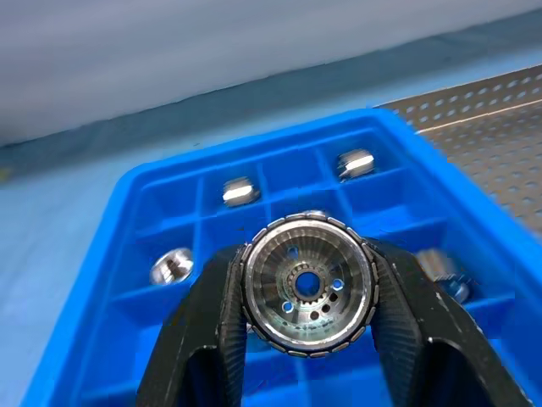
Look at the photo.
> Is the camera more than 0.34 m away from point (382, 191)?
no
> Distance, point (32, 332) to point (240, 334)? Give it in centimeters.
Somewhere around 25.4 cm.
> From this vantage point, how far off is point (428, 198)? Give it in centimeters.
I'd say 21.7 cm.
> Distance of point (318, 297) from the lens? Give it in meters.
0.090 m from the camera.
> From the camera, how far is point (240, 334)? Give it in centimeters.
It's roughly 8.0 cm from the lens.
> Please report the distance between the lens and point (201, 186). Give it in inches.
The camera is 10.6 in from point (201, 186).
